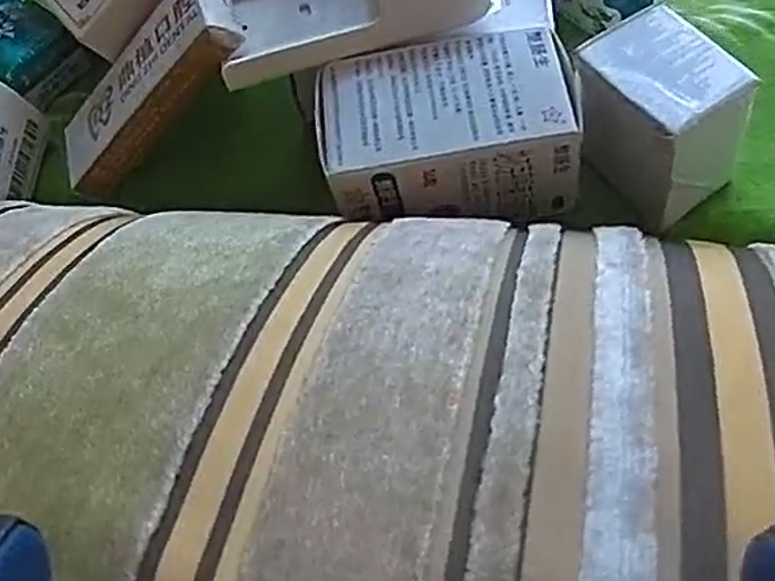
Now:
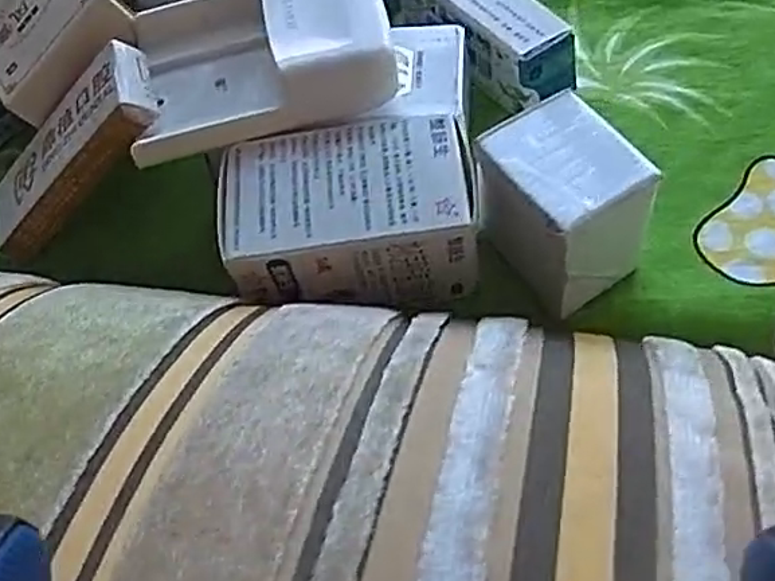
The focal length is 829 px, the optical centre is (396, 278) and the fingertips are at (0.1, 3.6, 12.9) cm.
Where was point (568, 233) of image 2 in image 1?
[677, 136]
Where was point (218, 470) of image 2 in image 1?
[368, 370]
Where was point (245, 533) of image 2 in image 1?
[406, 430]
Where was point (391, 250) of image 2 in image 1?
[498, 160]
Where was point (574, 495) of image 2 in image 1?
[725, 382]
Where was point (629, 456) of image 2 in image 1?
[768, 345]
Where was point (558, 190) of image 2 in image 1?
[663, 95]
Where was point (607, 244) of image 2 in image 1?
[708, 151]
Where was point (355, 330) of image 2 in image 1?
[477, 236]
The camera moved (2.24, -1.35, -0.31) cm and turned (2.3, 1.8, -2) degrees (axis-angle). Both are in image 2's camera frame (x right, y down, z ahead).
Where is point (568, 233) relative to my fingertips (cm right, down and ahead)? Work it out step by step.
Same point in image 1: (677, 136)
Lens distortion: too large to triangulate
Depth ≈ 20.3 cm
Right of the camera = (x − centre x) × depth / focal length = (568 − 396) × 20.3 / 829 = 4.2 cm
Down from the camera = (y − centre y) × depth / focal length = (233 − 278) × 20.3 / 829 = -1.1 cm
Offset = (right, down, depth) − fingertips = (4.2, -1.1, 20.3) − (0.1, 3.6, 12.9) = (4.1, -4.7, 7.4) cm
Between the fingers? no
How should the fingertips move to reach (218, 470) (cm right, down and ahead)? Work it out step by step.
Same point in image 1: (368, 370)
Lens distortion: small
With the camera's turn undone = (368, 370) rotated by (-2.3, -1.8, 2) degrees = (338, 403)
Disparity in x = 338 − 218 = 120 px
Pixels from centre = 338 − 396 = -58 px
Depth = (focal length × move right − pixels from centre × move ahead) / disparity = (829 × 2.24 − (-58) × (-0.31)) / 120 = (1856.96 − 17.98) / 120 = 1838.98 / 120 = 15.3 cm
Right of the camera ≈ -3.4 cm
Down from the camera ≈ 3.7 cm
Offset = (right, down, depth) − fingertips = (-3.4, 3.7, 15.3) − (0.1, 3.6, 12.9) = (-3.5, 0.1, 2.4) cm
Between the fingers? no
